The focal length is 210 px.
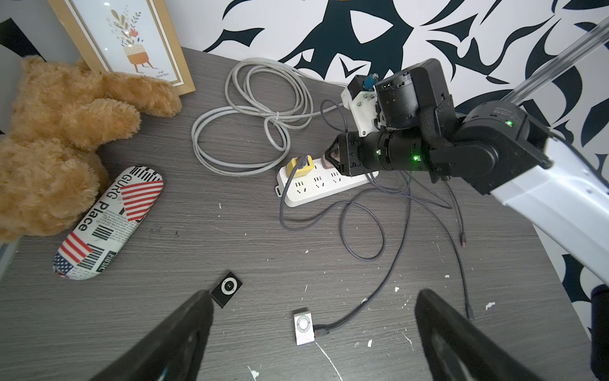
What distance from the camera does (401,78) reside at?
22.6 centimetres

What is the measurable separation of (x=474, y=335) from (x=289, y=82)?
59.4 centimetres

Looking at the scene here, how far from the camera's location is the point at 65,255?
0.270 metres

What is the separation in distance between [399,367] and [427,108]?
15.37 inches

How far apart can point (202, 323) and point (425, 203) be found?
558 millimetres

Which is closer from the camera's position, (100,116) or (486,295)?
(100,116)

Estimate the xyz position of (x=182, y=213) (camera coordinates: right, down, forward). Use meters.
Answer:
(-0.214, 0.047, 0.357)

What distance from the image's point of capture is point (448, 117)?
0.230 m

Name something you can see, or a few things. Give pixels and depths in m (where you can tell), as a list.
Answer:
- desk [230, 237]: 0.366 m
- glasses case [108, 224]
- teddy bear [65, 115]: 0.278 m

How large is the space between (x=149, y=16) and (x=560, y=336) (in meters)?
1.033

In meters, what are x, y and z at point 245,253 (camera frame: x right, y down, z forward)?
(-0.110, 0.112, 0.362)

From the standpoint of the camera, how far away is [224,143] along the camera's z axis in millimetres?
433

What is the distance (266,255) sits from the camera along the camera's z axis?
1.218 feet

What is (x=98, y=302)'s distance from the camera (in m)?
0.283

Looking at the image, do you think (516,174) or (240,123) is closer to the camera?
(516,174)

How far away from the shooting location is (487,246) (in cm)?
53.5

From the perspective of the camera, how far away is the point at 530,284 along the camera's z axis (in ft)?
1.713

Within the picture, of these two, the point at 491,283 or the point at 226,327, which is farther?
the point at 491,283
